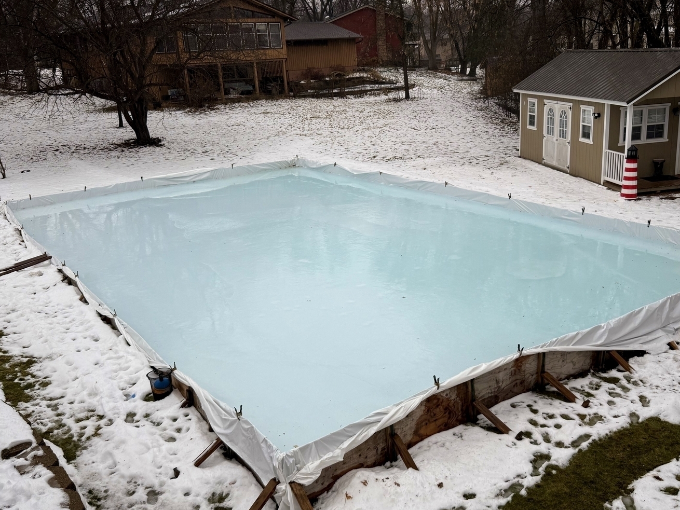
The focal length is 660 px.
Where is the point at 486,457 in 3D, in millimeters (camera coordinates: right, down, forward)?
(1276, 1771, 5736)

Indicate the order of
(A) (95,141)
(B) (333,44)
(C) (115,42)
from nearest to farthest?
1. (C) (115,42)
2. (A) (95,141)
3. (B) (333,44)

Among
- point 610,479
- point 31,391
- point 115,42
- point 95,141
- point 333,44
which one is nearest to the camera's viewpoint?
point 610,479

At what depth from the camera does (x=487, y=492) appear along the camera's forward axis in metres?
5.30

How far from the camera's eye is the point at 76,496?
5.08 m

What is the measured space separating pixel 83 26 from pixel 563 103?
14.0 m

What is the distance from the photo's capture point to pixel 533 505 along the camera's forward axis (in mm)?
5130

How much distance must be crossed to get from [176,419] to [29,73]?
55.3ft

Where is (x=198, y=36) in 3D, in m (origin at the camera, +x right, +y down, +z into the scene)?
(-4.26, -6.62, 20.22)

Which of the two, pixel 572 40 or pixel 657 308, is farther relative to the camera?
pixel 572 40

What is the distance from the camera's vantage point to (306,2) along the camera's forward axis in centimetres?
5184

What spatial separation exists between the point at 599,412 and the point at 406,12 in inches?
2103

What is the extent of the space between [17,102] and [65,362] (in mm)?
28879

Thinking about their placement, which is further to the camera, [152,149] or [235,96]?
[235,96]

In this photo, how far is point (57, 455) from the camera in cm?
591

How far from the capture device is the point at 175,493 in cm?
542

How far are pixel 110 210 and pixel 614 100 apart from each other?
448 inches

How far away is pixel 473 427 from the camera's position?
6.26 metres

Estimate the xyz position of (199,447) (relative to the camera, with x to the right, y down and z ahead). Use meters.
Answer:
(-1.26, 1.73, 5.98)

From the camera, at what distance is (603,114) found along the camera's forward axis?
46.7 feet

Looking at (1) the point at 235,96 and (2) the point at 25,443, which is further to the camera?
(1) the point at 235,96

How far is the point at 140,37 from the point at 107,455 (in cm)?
1684

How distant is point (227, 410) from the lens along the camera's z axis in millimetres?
5857
